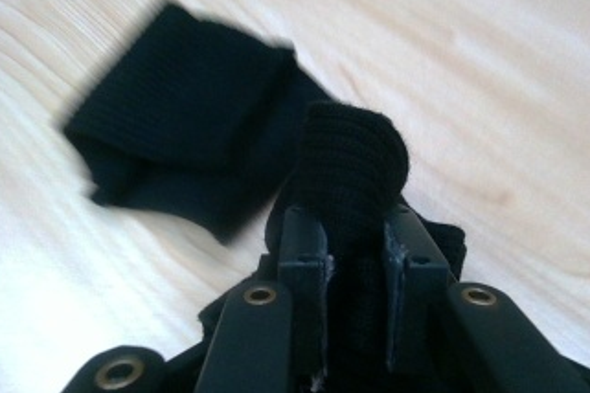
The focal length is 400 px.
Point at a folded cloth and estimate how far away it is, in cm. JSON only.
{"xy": [182, 125], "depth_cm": 15.2}
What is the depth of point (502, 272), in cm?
15.3
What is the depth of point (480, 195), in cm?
16.8
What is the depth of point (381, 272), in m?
0.087
